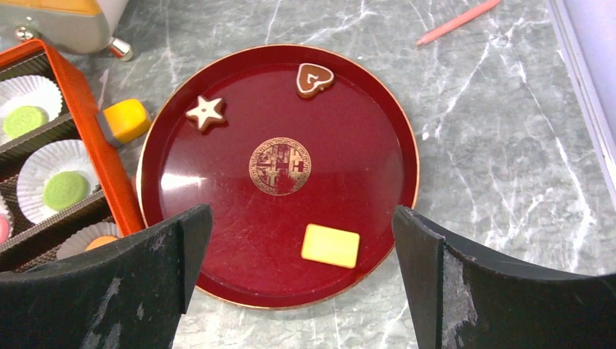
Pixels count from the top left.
Input: How far must I push the gripper forward so the fingertips line up with the star, in mm? Roughly is fine. Say it as you would aloud.
Output: Two hundred ten millimetres.
Input: How far does the yellow rectangle at 330,247 sit from the gripper fingertips, in mm? Roughly is fine. Say it as you would aloud.
Output: One hundred eighty-two millimetres.
Input: how much left or right till im lined up with the red plate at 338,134
Measure in mm. Roughly is fine. Say it as you would aloud.
Output: Thirty-five millimetres right.
Input: How far should the hand move laterally to line up with the star, in mm? Roughly is fine. Say it as you would aloud.
Output: One hundred twenty-four millimetres left.
Input: Along the direction of approach, how far does the red plate lie ahead of the tips, in mm? Roughly is fine. Say it as you would aloud.
Output: One hundred ninety-three millimetres.
